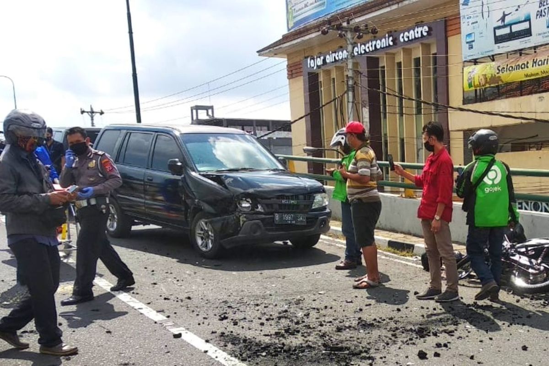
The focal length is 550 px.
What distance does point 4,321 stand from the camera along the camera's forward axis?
4375 millimetres

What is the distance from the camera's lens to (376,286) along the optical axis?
6.20 metres

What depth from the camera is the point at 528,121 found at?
18281 millimetres

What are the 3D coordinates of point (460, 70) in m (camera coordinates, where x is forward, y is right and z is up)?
(19.91, 6.72, 4.05)

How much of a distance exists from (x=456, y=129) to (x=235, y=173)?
47.9ft

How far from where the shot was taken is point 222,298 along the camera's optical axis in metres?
5.79

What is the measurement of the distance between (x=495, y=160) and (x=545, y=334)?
5.98 ft

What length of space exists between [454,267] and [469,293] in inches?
19.2

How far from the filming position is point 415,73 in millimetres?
22391

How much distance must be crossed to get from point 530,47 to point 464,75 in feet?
8.23

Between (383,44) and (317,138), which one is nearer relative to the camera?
(383,44)

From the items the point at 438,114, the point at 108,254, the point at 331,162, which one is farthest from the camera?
the point at 438,114

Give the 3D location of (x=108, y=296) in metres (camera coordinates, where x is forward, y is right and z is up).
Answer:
(5.94, -1.78, -1.22)

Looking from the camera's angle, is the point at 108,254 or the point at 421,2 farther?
the point at 421,2

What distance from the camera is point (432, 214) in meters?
5.64

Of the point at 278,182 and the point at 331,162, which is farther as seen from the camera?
the point at 331,162

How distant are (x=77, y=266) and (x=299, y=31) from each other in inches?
927

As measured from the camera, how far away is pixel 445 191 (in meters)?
5.49

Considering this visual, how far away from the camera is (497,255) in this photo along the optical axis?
18.6 ft

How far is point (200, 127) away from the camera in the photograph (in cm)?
899

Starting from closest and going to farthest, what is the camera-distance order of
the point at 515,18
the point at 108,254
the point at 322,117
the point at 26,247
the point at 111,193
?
the point at 26,247 → the point at 108,254 → the point at 111,193 → the point at 515,18 → the point at 322,117

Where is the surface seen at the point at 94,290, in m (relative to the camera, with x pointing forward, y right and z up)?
(6.21, -2.02, -1.21)

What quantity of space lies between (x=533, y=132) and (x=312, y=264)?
16.0m
